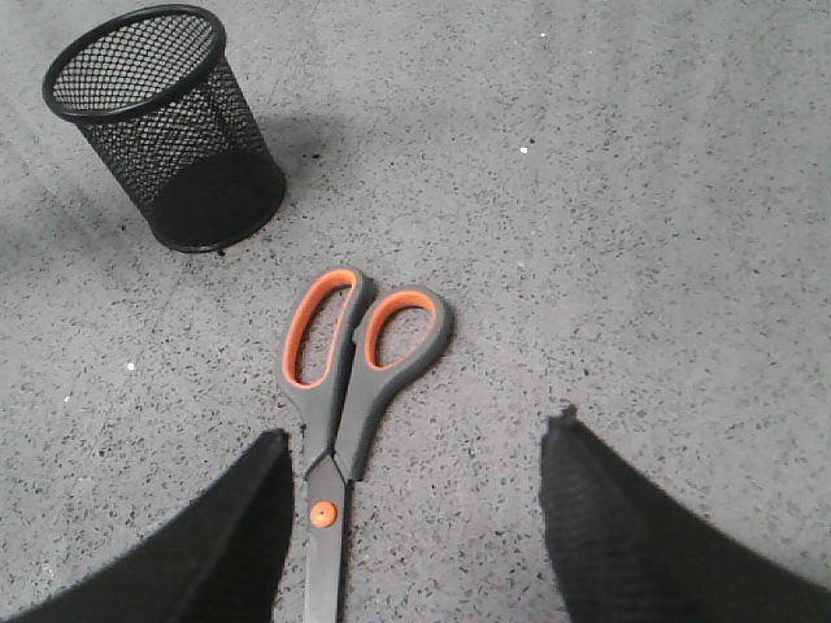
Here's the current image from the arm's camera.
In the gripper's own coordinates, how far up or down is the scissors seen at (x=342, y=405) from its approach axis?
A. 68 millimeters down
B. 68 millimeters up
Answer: A.
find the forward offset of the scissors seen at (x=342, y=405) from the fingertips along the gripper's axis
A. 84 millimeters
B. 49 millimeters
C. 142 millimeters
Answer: C.
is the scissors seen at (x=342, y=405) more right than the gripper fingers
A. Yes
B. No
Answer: B.
